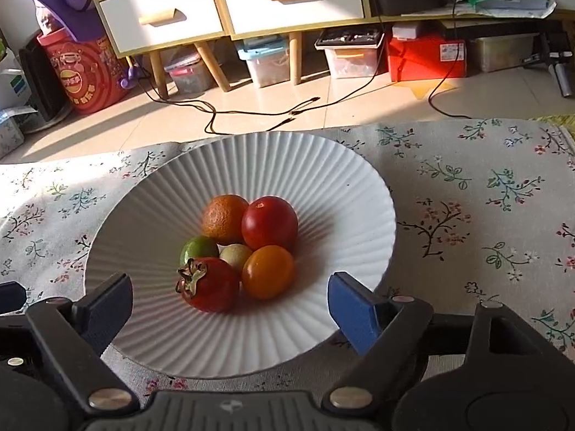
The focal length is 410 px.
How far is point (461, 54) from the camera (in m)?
0.93
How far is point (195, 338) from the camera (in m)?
0.23
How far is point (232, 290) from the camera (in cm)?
23.8
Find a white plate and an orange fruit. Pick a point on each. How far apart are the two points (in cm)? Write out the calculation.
White plate: at (337, 194), depth ≈ 27.7 cm
Orange fruit: at (222, 216), depth ≈ 28.3 cm
Difference in the image plane ≈ 8.2 cm
Depth difference = 28.3 - 27.7 = 0.6 cm
Total distance = sqrt(difference in the image plane^2 + depth difference^2) = sqrt(8.2^2 + 0.6^2) = 8.2 cm
